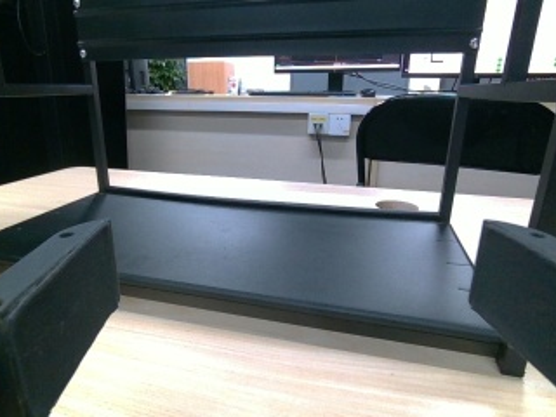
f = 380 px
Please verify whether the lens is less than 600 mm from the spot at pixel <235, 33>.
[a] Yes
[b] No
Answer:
a
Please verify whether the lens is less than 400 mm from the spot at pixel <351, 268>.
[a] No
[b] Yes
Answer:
b
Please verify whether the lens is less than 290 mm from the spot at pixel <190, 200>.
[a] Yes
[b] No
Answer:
b
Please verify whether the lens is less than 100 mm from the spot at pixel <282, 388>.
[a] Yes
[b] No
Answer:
b
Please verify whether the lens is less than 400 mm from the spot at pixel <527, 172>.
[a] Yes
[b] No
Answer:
b
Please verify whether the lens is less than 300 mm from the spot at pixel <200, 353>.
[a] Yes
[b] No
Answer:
a
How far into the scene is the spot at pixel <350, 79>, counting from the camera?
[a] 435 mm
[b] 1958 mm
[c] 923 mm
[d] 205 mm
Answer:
b
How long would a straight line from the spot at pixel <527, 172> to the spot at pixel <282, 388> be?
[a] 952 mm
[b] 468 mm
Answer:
a
